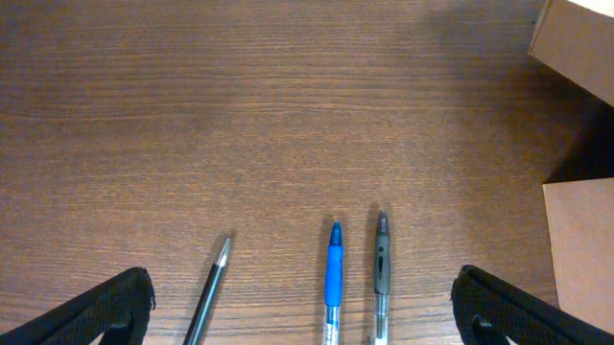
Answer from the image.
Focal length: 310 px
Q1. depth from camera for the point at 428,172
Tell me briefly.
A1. Depth: 9 inches.

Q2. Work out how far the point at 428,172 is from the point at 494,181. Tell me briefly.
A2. Roughly 2 inches.

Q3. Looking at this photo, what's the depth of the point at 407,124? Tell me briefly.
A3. It's 9 inches away.

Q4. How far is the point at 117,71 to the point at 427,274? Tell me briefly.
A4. Best guess: 11 inches.

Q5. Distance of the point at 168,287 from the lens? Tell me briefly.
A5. Its depth is about 9 inches.

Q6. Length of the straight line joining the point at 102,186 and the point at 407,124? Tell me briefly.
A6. My estimate is 9 inches.

